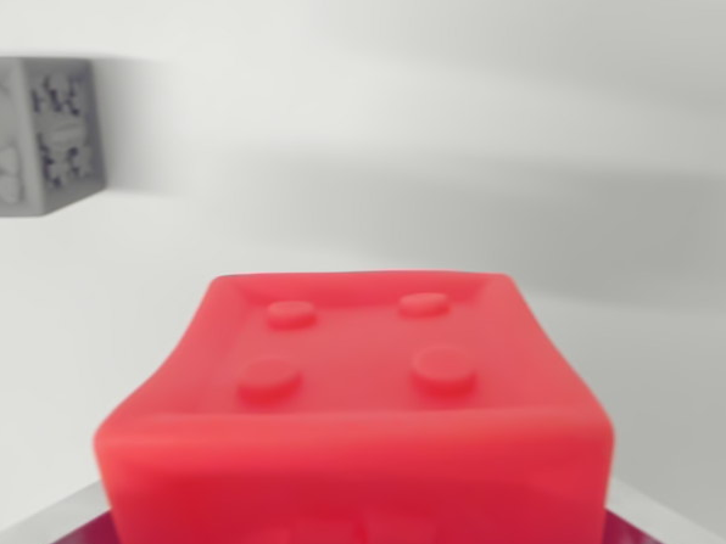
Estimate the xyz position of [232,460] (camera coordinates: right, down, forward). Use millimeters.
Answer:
(-14, 21, 68)

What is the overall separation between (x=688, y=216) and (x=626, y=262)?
0.032 meters

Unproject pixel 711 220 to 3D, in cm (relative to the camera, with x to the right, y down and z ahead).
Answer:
(15.2, -2.2, 26.7)

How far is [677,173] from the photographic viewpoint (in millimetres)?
262

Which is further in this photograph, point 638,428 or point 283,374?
point 638,428

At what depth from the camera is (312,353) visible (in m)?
0.084

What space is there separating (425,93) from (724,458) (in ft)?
0.748

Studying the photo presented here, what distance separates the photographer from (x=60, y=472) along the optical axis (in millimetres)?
313

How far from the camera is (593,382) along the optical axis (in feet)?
0.952

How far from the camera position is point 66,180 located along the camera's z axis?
0.237m

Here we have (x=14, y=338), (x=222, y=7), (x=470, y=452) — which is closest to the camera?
(x=470, y=452)

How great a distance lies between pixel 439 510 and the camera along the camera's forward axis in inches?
2.80

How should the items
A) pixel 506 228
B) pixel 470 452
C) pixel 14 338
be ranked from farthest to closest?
pixel 14 338 → pixel 506 228 → pixel 470 452

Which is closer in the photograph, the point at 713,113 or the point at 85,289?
the point at 713,113

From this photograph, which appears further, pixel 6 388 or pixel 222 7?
pixel 6 388

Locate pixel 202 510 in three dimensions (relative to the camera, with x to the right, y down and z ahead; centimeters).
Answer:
(-1.8, 2.7, 7.1)

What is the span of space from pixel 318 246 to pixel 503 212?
0.083m

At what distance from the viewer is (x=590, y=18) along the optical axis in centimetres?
24.6

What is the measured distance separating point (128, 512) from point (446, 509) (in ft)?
0.121

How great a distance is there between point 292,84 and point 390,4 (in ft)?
0.165

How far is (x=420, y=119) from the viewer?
0.259 meters

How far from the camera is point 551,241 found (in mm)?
272
